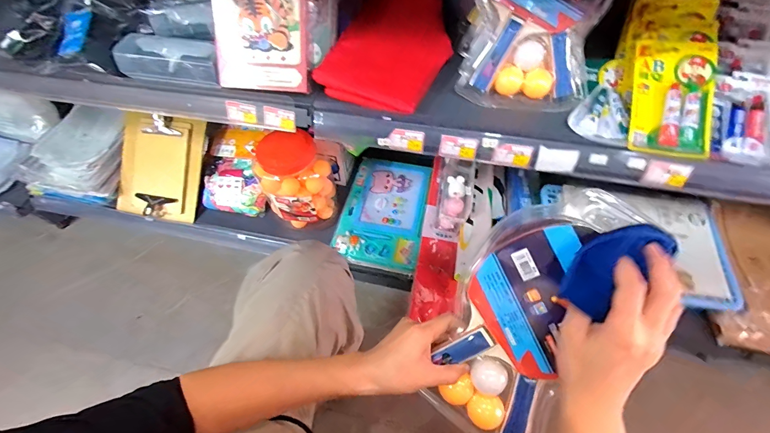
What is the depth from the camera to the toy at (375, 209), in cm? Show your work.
Edge pixels: (391, 161), (370, 266)
True span parallel to the image plane ≈ 26.6 cm
Span in pixels = √((391 − 370)² + (266 − 161)²) = 107 px
Focal length ≈ 350 px
Depth = focal length × true span ÷ span in pixels = 350 × 26.6 ÷ 107 = 87.0 cm
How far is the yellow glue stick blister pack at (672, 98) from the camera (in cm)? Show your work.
Edge pixels: (677, 40), (668, 156)
True span parallel to the image plane ≈ 15.9 cm
Span in pixels = √((677 − 668)² + (156 − 40)²) = 116 px
Depth = focal length × true span ÷ span in pixels = 350 × 15.9 ÷ 116 = 48.0 cm
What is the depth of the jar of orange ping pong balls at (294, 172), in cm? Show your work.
Edge pixels: (298, 129), (298, 228)
True span parallel to the image plane ≈ 22.1 cm
Span in pixels = 228 − 129 = 99 px
Depth = focal length × true span ÷ span in pixels = 350 × 22.1 ÷ 99 = 78.1 cm
